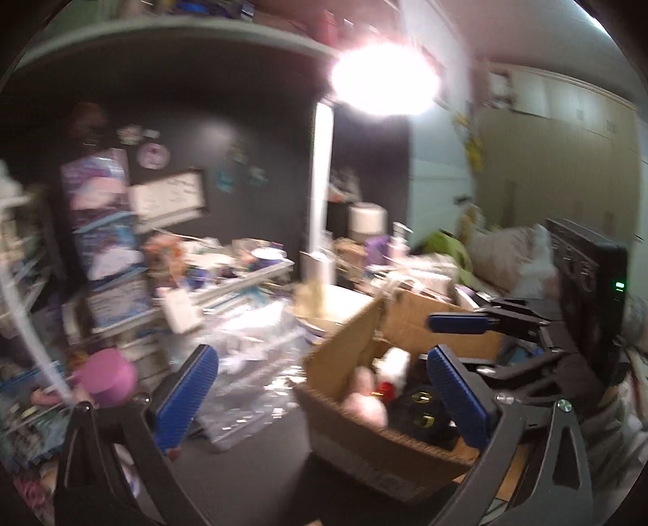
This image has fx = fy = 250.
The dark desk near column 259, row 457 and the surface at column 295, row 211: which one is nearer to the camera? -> Going with the dark desk near column 259, row 457.
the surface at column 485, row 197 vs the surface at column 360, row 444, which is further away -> The surface at column 485, row 197 is deeper.
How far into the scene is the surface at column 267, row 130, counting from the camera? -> 19.9 inches.
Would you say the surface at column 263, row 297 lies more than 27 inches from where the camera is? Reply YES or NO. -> NO
